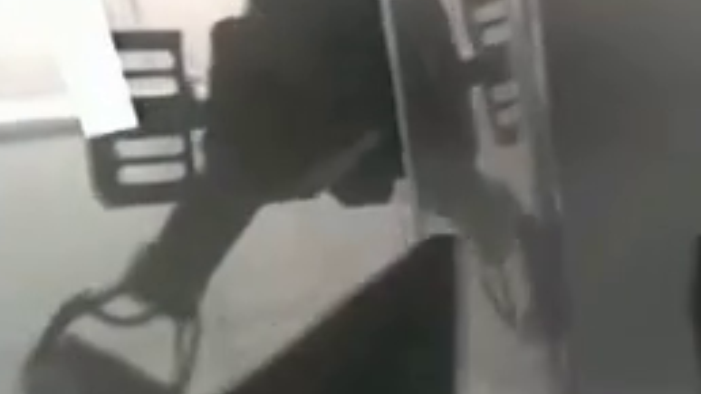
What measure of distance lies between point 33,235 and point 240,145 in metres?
0.04

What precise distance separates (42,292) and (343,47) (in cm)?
7.6

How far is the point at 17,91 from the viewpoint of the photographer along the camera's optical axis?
175mm

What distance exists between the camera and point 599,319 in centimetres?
19.3

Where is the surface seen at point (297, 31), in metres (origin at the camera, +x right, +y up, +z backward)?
(-0.010, 0.033, -0.177)

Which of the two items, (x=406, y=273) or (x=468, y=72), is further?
(x=468, y=72)

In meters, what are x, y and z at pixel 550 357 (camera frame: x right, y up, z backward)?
(0.044, -0.035, -0.193)

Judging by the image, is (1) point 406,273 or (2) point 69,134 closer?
(1) point 406,273

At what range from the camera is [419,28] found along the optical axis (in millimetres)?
180

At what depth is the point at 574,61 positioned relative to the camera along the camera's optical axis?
18.0cm

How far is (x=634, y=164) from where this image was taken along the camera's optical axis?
0.606ft

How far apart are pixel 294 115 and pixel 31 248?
57mm

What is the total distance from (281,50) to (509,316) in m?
0.07

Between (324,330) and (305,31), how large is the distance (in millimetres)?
109

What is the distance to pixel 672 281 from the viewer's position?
19.2cm

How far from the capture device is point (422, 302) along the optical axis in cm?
8.6

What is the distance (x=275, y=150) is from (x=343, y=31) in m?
0.03

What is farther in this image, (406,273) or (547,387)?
(547,387)

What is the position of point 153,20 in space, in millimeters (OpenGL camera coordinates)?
(-36, 34, -172)

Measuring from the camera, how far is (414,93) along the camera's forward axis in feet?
0.60

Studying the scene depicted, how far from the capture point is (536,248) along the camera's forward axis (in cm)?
18.7
